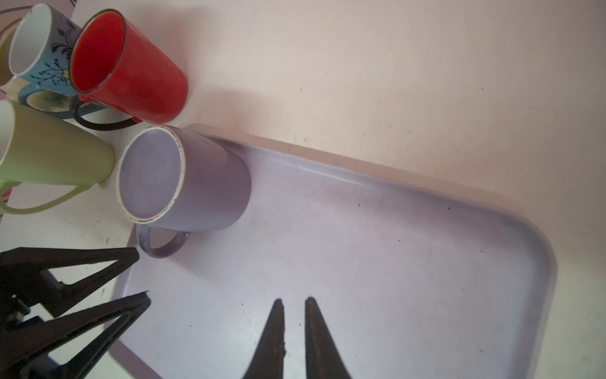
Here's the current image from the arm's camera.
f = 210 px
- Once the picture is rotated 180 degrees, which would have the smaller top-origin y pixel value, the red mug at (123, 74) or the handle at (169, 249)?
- the handle
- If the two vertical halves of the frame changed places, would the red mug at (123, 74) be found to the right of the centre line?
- yes
